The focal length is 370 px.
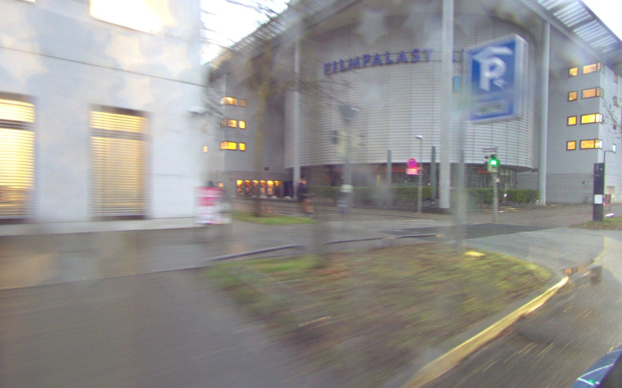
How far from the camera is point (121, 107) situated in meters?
9.81

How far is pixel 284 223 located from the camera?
13.0 meters

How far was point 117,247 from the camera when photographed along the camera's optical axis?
7.30 meters

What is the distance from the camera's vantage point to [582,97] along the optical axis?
4536 cm

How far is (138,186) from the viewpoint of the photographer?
10.1 metres

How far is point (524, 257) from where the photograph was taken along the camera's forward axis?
315 inches

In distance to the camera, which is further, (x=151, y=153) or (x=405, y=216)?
(x=405, y=216)

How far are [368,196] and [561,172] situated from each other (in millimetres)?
32668

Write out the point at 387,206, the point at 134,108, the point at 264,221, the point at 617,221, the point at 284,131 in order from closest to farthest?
the point at 134,108
the point at 264,221
the point at 617,221
the point at 387,206
the point at 284,131

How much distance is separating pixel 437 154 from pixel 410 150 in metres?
2.27

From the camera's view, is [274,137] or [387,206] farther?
[274,137]

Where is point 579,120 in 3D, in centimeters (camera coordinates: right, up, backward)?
(3212, 848, -4560)

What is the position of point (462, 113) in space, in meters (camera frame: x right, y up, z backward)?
(3.26, 1.66, -8.09)

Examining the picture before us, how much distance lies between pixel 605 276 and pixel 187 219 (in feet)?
32.7

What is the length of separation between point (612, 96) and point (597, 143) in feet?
21.9

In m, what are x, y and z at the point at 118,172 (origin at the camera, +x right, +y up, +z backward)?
(-5.46, 0.60, -10.19)

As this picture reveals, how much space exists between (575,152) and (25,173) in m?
54.0

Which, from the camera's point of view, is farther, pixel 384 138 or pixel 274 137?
pixel 274 137

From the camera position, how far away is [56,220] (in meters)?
8.73

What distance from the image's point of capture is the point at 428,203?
24.7 meters

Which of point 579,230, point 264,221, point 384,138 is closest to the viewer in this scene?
point 264,221

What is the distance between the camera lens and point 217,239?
8616 mm

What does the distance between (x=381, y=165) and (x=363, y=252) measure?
28.3 meters
